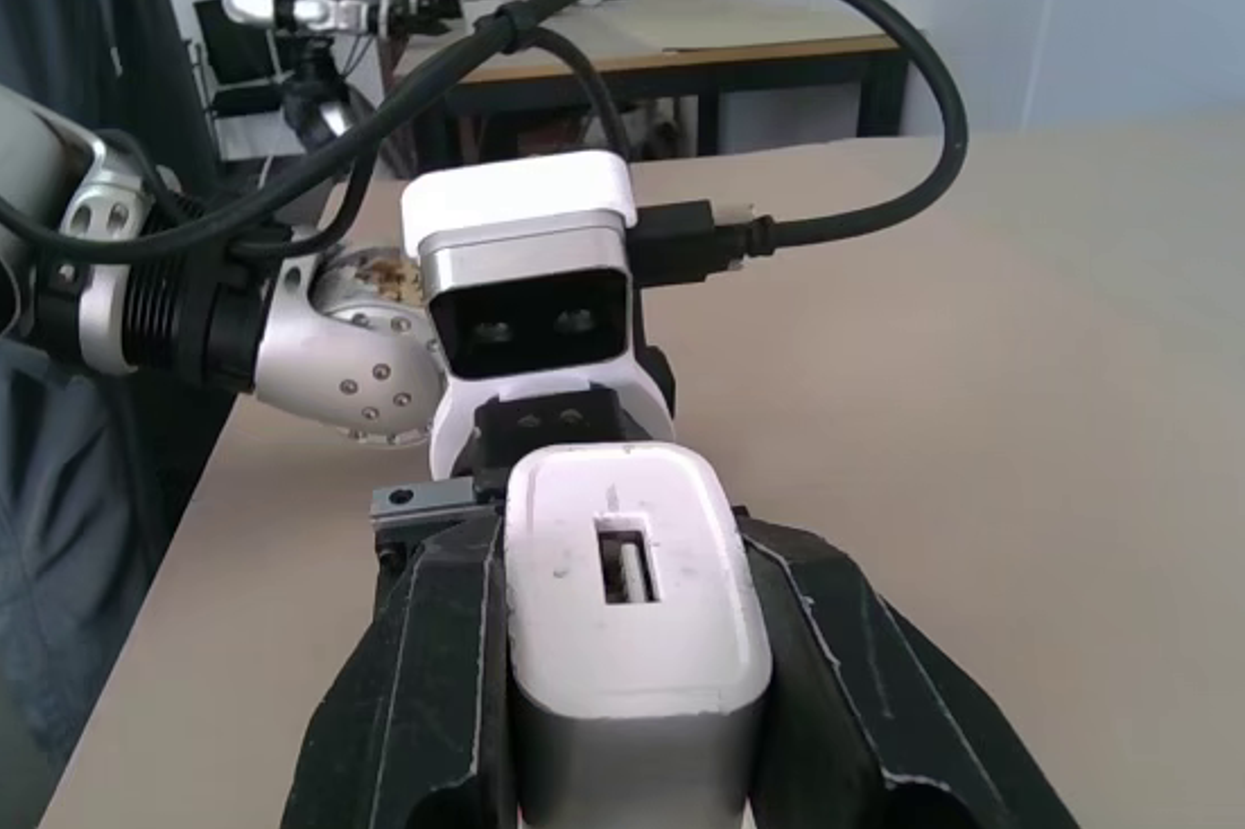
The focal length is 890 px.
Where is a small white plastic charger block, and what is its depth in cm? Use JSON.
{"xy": [525, 190], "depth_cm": 18.0}
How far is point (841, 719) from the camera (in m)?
0.062
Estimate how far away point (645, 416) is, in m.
0.223
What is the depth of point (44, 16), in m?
0.763
